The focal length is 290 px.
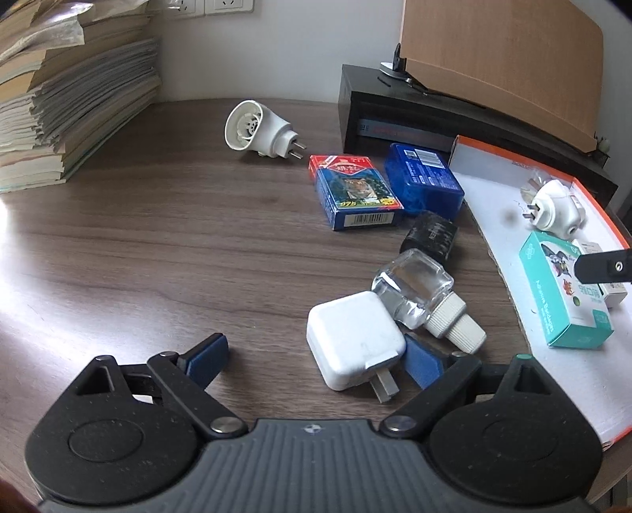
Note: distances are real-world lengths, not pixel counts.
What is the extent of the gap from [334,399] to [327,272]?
87 millimetres

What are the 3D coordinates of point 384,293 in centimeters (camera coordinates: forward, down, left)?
(16.9, 1.4, -4.1)

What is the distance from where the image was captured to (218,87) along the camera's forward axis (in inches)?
17.23

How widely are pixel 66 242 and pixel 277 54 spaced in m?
0.424

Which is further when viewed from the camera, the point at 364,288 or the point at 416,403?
the point at 364,288

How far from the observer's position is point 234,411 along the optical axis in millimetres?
132

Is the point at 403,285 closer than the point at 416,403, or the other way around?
the point at 416,403

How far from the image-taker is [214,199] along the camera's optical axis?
24.1cm

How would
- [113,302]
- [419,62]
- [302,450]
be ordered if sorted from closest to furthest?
1. [302,450]
2. [113,302]
3. [419,62]

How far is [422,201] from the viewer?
9.24 inches

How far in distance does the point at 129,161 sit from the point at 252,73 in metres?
0.276

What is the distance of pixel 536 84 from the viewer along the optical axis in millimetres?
274

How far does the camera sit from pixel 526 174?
302 mm

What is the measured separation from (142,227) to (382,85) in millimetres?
307

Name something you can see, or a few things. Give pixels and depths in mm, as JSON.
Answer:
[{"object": "desk", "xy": [157, 245], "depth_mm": 202}, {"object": "white charger", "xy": [353, 347], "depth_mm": 125}]

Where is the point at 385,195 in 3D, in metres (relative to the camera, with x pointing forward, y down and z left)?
(0.234, -0.061, -0.058)

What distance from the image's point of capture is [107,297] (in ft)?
0.544

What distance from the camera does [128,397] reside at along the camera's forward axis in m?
0.062
